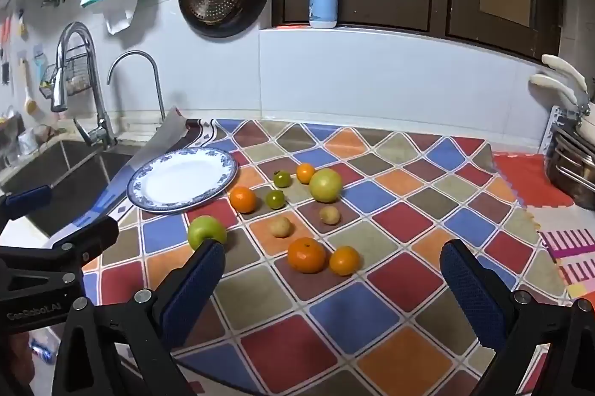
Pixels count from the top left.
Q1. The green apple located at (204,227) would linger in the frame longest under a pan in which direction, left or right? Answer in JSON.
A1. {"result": "left"}

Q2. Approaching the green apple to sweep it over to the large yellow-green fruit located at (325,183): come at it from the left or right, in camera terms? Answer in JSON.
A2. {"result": "left"}

